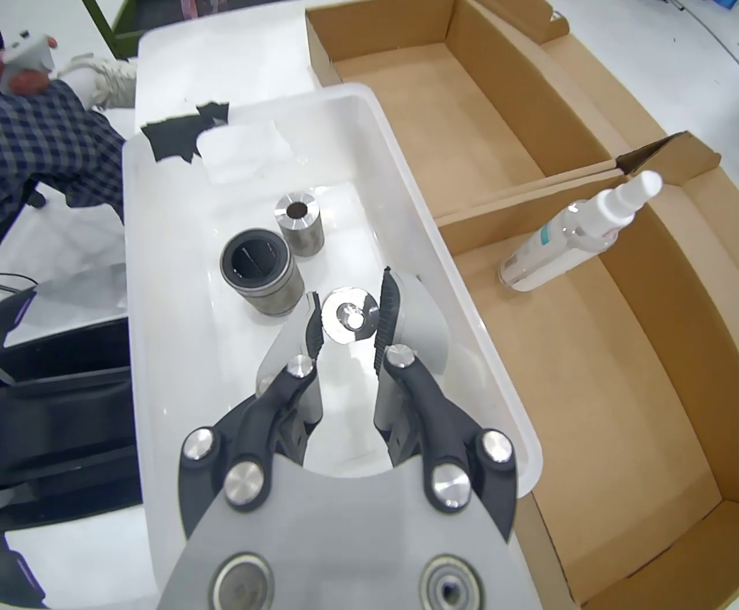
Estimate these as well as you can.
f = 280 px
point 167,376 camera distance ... 18 cm
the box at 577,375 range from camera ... 24 cm
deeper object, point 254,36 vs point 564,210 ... point 254,36
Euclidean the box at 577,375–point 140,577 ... 64 cm
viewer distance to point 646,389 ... 23 cm
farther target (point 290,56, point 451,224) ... point 290,56
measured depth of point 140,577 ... 37 cm
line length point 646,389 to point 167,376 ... 40 cm
